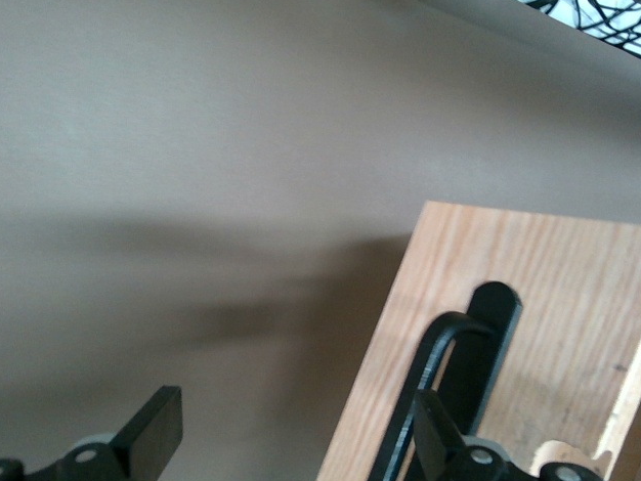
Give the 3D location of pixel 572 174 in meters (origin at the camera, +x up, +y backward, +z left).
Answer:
(0.097, -0.577, -0.370)

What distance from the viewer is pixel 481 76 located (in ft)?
1.555

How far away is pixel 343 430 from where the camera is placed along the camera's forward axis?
24.4cm

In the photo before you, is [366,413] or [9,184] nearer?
[366,413]

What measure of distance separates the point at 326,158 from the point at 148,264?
0.198 metres

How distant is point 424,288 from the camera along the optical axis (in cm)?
23.6

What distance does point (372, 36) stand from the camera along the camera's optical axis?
0.407m

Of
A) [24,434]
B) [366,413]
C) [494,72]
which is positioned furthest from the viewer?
[494,72]

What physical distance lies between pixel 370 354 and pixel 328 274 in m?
0.186

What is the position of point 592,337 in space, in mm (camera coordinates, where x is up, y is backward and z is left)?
(-40, -161, -112)

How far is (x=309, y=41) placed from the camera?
1.251ft

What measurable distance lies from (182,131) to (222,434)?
302 mm

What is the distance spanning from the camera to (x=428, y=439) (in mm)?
123

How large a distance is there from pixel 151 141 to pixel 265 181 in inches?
4.17

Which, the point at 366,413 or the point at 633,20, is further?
the point at 633,20

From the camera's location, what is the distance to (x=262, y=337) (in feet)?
1.347

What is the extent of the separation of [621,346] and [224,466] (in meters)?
0.391

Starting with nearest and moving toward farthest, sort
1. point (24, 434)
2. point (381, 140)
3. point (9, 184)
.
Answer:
point (9, 184) < point (24, 434) < point (381, 140)

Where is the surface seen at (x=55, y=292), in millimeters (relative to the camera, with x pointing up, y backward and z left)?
(-42, -324, 217)

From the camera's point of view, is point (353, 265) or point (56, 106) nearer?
point (56, 106)

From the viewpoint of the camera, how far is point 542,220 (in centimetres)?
19.4

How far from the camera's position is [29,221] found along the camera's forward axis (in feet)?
1.019

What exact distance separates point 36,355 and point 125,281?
0.089 meters
